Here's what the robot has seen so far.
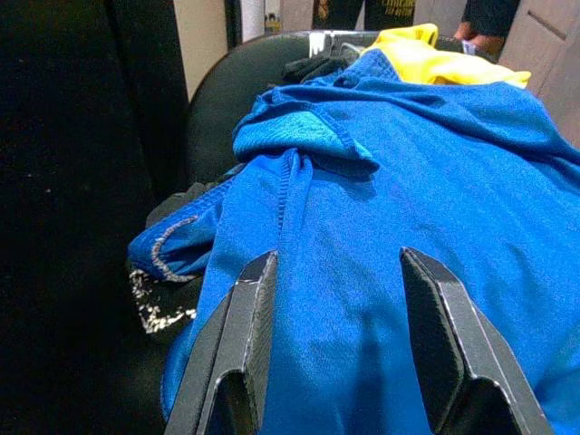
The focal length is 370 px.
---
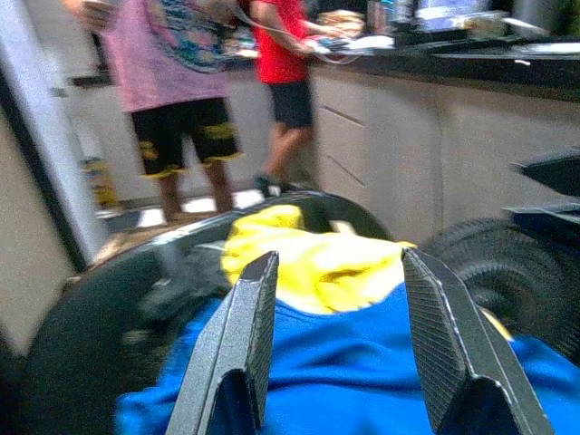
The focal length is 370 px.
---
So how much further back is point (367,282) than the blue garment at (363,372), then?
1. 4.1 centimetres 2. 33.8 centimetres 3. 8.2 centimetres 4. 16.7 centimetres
3. 8.2 centimetres

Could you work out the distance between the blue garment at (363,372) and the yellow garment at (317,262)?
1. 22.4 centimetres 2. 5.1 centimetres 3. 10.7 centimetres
3. 10.7 centimetres

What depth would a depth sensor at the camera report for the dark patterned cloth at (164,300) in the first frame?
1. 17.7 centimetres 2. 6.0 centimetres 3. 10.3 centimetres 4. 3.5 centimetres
1. 17.7 centimetres

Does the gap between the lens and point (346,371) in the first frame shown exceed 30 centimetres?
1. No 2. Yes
1. No

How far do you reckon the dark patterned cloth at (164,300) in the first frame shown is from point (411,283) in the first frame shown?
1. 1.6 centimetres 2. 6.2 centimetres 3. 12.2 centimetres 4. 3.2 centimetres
3. 12.2 centimetres

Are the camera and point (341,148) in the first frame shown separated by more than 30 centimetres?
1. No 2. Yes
1. No

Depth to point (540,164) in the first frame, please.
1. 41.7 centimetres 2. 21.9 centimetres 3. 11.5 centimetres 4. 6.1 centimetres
2. 21.9 centimetres

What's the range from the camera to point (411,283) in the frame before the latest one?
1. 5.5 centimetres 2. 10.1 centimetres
2. 10.1 centimetres

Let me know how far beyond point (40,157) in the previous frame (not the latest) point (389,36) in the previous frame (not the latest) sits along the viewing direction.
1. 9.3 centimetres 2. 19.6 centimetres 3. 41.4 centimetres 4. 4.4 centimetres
1. 9.3 centimetres

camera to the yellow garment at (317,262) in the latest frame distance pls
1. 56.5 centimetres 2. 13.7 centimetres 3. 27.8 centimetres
3. 27.8 centimetres

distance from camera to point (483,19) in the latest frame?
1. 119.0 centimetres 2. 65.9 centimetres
1. 119.0 centimetres

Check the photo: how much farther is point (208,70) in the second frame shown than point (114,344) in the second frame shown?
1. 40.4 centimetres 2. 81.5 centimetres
2. 81.5 centimetres

